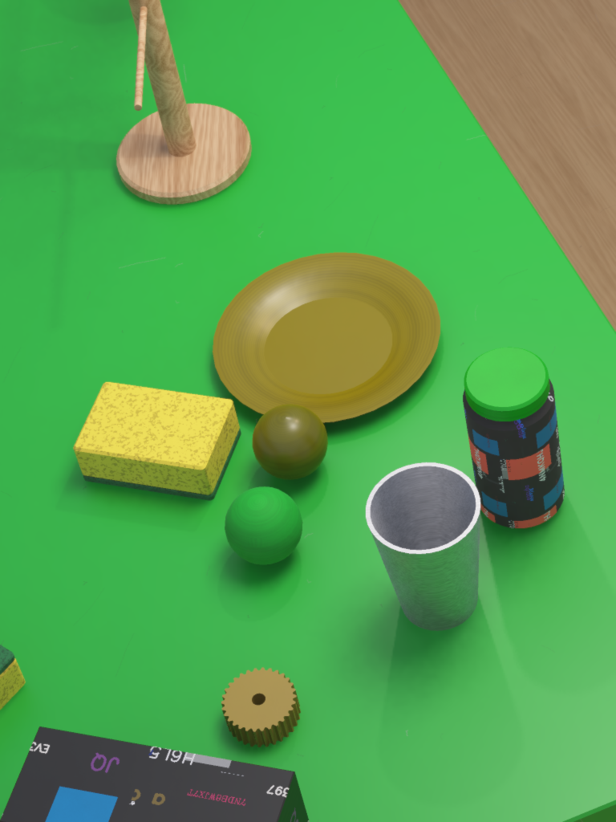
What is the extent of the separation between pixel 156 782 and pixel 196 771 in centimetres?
2.7

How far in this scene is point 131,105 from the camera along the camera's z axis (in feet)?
6.689

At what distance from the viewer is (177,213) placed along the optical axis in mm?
1939

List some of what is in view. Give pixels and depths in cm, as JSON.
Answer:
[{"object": "gear", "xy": [261, 707], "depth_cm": 157.6}, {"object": "cup", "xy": [427, 522], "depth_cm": 161.9}]

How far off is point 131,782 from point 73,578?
24.5cm

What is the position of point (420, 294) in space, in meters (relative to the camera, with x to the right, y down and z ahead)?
(0.089, -0.092, 1.815)

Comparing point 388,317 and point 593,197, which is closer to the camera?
point 388,317

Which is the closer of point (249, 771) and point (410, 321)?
point (249, 771)

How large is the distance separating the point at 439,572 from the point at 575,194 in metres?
1.281

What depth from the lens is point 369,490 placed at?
1712 mm

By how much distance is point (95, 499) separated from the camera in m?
1.747

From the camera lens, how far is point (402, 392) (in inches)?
68.85

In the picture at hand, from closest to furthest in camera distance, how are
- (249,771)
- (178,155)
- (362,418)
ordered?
(249,771) → (362,418) → (178,155)

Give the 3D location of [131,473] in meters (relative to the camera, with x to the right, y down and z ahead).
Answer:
(-0.133, 0.047, 1.731)

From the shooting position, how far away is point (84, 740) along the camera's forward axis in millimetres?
1521

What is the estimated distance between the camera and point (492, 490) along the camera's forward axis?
1.637 m

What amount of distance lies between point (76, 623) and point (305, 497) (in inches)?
7.67

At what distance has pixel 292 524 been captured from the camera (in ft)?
5.413
